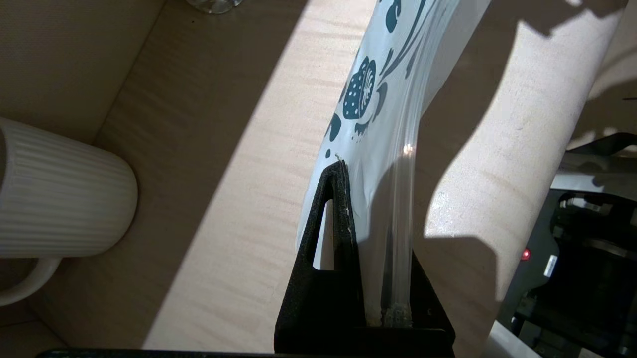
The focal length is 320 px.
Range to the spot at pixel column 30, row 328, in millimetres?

~265 millimetres

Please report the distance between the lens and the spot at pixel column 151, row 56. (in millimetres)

~303 millimetres

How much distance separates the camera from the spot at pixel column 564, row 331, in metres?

~0.616 metres

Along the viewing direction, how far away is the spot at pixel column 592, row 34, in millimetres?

~198 millimetres

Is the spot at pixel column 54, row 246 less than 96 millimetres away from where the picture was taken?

No

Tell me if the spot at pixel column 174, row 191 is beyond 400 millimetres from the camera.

No

